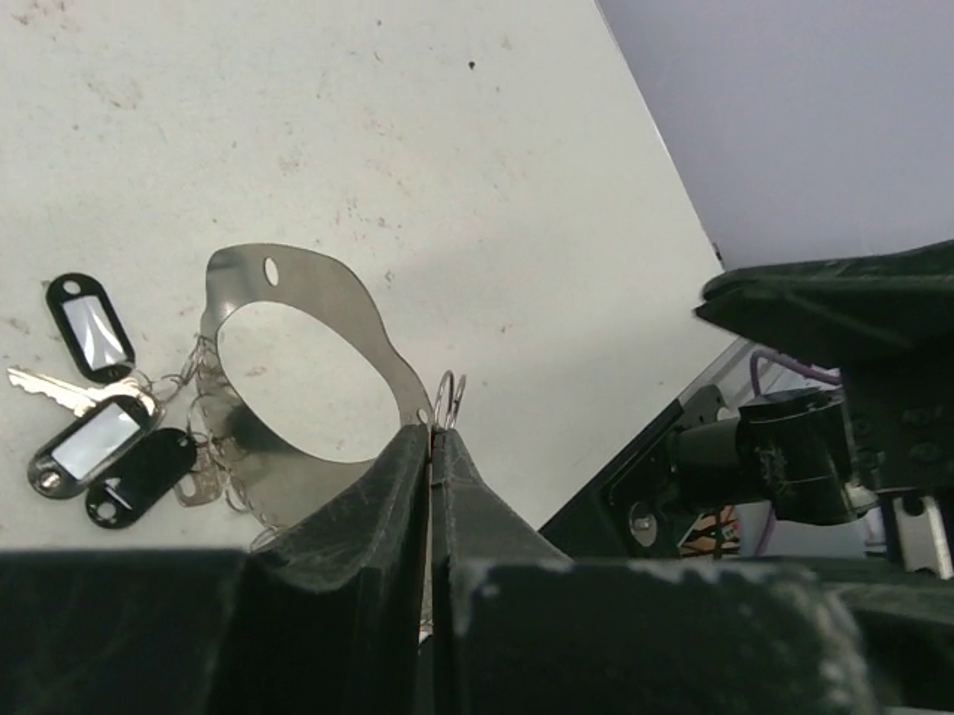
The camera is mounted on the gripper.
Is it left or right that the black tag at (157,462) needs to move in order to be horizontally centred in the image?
right

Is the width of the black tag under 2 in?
Yes

